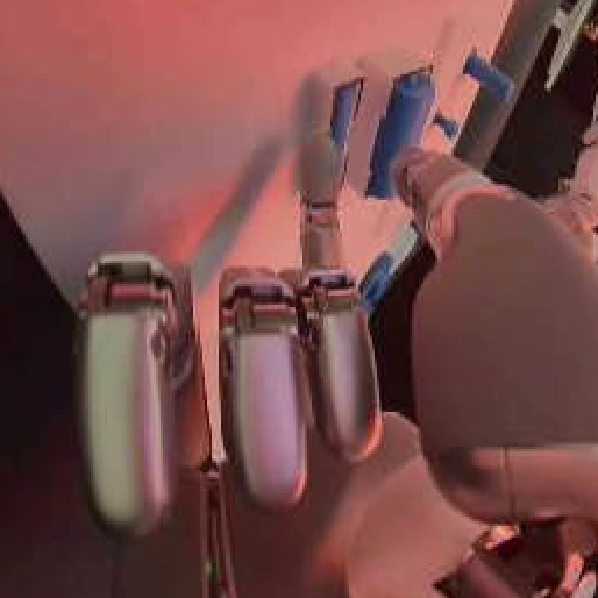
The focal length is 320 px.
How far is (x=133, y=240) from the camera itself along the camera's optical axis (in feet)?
0.363

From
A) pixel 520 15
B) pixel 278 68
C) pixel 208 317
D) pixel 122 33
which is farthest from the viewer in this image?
pixel 520 15

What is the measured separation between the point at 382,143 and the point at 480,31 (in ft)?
0.534

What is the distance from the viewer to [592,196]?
0.861 feet

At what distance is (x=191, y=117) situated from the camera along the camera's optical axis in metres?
0.098

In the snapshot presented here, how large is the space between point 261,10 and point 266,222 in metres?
0.087

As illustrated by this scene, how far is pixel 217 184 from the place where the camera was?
4.89 inches

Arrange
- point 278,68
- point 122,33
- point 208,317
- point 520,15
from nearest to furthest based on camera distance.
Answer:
point 122,33, point 278,68, point 208,317, point 520,15

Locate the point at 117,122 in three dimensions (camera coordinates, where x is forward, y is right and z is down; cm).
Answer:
(8.1, -5.6, -3.8)

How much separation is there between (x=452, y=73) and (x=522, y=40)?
286 millimetres

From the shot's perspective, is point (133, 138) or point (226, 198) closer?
point (133, 138)

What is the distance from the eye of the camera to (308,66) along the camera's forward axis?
0.116m

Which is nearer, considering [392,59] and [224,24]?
[224,24]

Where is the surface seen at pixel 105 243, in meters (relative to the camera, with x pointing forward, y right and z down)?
(0.102, -0.068, -0.013)

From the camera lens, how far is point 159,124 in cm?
9.1

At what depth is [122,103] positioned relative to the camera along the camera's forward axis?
0.078 meters

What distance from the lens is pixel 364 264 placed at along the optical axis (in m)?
0.335

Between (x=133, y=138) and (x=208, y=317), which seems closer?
(x=133, y=138)

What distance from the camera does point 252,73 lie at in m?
0.102

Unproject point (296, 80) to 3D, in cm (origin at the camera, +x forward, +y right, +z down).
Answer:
(11.7, -0.4, -7.1)

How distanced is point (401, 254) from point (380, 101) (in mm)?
342

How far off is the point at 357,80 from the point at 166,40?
8.4 centimetres

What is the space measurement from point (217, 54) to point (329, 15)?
5.0 centimetres
